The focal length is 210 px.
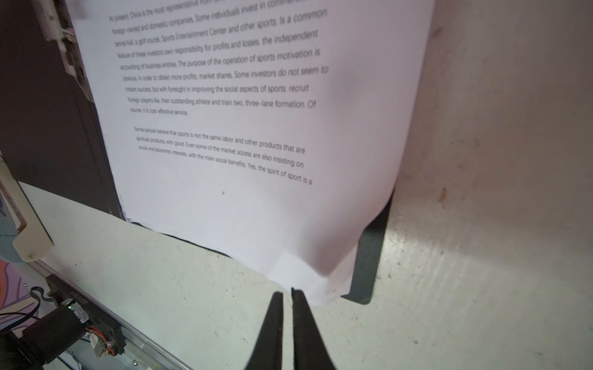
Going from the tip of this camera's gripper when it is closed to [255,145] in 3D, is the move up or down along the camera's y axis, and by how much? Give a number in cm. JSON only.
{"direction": "up", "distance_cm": 7.1}

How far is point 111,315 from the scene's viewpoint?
331 millimetres

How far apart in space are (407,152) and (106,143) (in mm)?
224

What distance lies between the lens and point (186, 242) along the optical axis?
18.2 cm

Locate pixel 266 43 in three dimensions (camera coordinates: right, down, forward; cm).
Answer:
(-0.9, -6.3, 9.9)

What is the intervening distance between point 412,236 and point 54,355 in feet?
1.71

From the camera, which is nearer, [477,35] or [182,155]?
[477,35]

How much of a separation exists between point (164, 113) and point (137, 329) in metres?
0.33

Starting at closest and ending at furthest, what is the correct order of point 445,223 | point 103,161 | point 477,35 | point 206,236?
point 477,35
point 445,223
point 206,236
point 103,161

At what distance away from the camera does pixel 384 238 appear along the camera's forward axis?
4.34 inches

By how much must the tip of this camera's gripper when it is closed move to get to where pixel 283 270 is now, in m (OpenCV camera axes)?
(-0.001, 0.006, 0.048)

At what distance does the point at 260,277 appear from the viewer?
0.16 meters

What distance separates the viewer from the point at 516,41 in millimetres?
70

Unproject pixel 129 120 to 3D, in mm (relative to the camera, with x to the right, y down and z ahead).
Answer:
(-117, -44, 155)

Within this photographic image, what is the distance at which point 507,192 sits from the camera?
0.08m

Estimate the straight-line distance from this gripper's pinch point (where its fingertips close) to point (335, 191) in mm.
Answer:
56

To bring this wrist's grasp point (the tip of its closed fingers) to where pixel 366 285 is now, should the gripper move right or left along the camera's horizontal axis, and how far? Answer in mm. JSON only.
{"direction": "right", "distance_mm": 49}

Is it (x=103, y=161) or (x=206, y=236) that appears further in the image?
(x=103, y=161)

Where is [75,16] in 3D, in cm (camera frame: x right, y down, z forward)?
(-14.4, -10.8, 14.1)

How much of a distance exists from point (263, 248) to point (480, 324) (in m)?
0.12

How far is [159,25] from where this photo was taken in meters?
0.12

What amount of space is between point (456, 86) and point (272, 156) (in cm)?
8.4

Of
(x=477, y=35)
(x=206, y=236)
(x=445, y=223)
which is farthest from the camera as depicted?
(x=206, y=236)

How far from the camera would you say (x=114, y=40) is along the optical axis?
13.6cm

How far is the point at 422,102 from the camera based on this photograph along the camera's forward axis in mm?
84

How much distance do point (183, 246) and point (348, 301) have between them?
0.471ft

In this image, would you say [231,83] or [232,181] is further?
[232,181]
